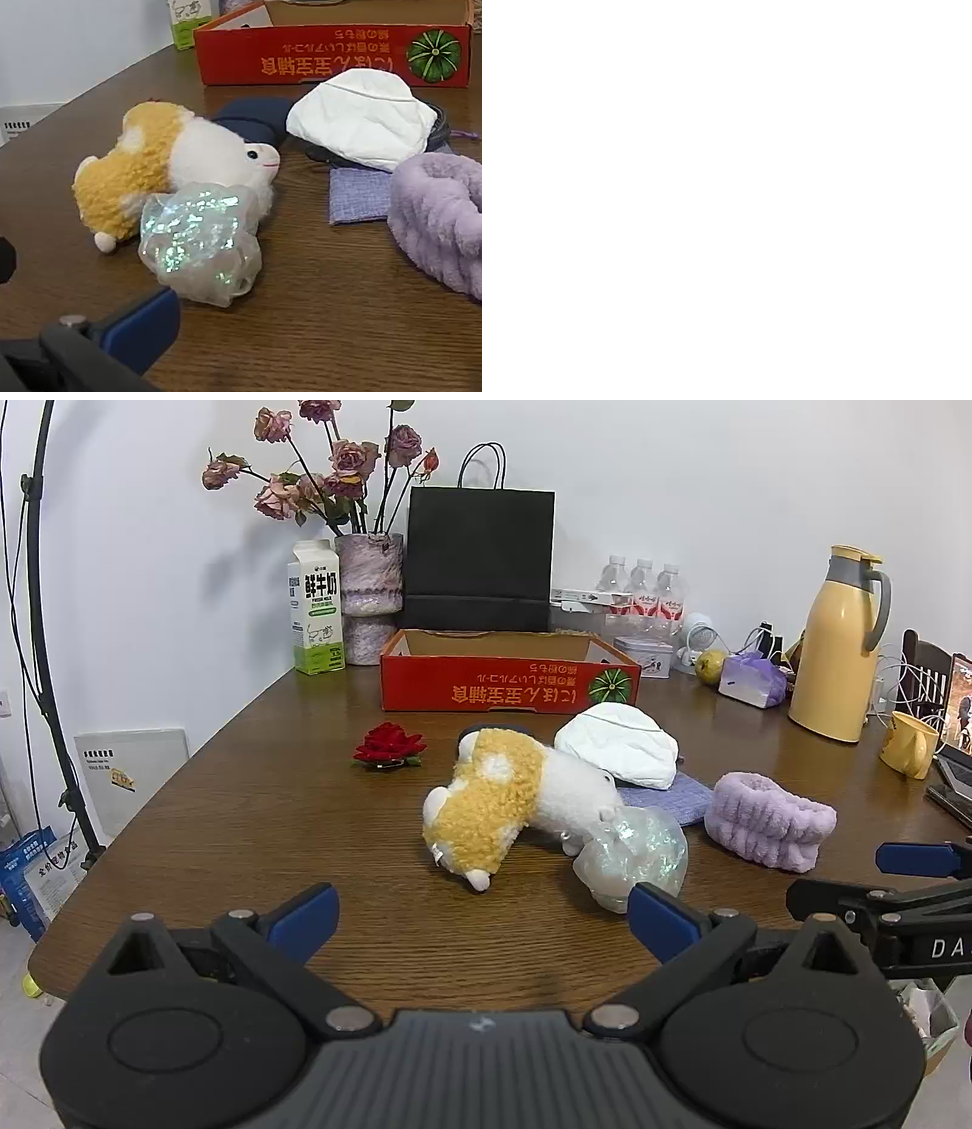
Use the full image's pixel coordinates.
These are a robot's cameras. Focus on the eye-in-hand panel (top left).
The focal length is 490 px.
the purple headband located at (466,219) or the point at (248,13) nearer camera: purple headband located at (466,219)
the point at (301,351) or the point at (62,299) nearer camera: point at (301,351)
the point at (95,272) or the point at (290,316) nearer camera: point at (290,316)
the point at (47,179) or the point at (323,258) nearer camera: point at (323,258)
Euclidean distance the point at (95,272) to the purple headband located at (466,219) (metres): 0.223
